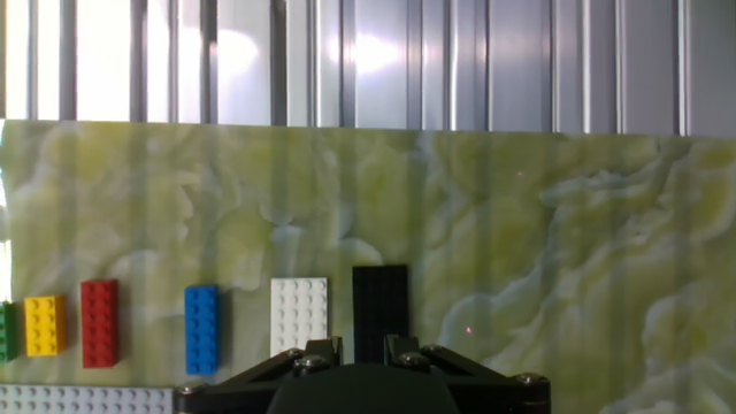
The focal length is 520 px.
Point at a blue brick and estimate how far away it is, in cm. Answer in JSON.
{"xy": [200, 294], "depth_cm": 28.9}
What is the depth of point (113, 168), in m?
0.30
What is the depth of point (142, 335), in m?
0.30
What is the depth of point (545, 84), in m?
0.31
